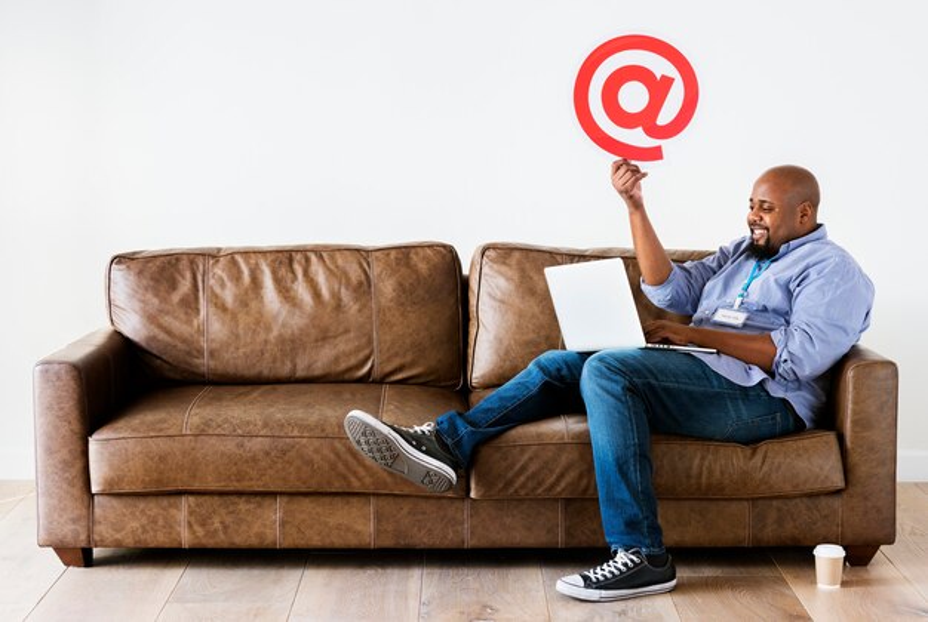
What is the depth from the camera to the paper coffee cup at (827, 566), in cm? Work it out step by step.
Edge pixels: (829, 543), (829, 589)
Real span across the line of sight ≈ 11.2 cm
Span in pixels = 589 - 543 = 46 px
Focal length ≈ 1200 px
Depth = focal length · real span / span in pixels = 1200 · 11.2 / 46 = 292.2 cm
